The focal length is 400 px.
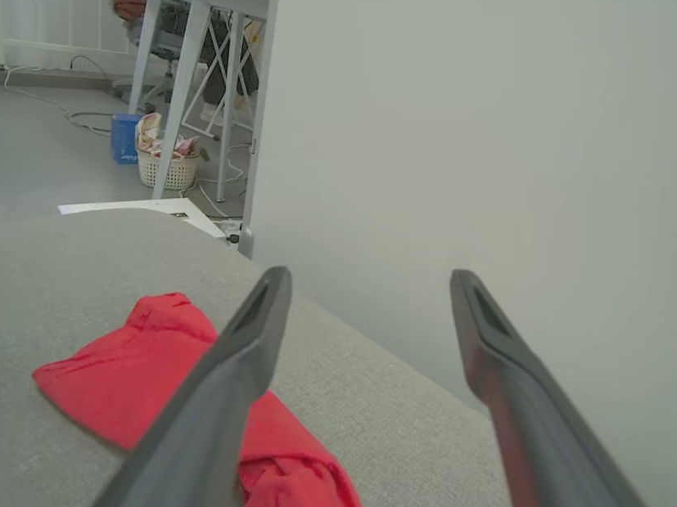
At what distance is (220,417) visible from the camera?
0.07 metres

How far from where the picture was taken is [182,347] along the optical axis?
1.217ft

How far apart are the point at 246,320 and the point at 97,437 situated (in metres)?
0.31

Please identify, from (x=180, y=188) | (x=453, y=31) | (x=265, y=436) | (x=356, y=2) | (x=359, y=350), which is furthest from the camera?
(x=180, y=188)

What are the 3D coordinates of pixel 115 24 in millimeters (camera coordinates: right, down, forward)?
(-1576, -1621, 2826)

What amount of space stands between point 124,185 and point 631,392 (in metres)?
1.73

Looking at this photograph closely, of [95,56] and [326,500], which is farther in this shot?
[95,56]

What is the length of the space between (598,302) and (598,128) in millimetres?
215

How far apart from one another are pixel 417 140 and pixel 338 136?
16.3cm

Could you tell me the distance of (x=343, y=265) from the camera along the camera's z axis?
78.1cm

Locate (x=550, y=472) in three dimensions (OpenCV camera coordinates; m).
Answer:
(0.032, 0.033, 0.059)

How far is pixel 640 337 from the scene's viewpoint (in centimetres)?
47.4

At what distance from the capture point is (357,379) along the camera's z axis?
1.444 ft

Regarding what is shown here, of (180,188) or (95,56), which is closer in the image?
(180,188)

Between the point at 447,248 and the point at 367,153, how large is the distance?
0.696ft

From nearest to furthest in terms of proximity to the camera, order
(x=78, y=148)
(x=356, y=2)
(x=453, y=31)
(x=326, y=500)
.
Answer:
1. (x=326, y=500)
2. (x=453, y=31)
3. (x=356, y=2)
4. (x=78, y=148)

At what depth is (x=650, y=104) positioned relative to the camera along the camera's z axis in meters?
0.41

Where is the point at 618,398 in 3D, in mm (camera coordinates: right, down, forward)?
(362, 189, 505)

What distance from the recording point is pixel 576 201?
48.7 cm

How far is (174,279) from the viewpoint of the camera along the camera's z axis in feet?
1.71

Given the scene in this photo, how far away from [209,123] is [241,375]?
8.647 feet

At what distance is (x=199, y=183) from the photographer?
177.4 centimetres
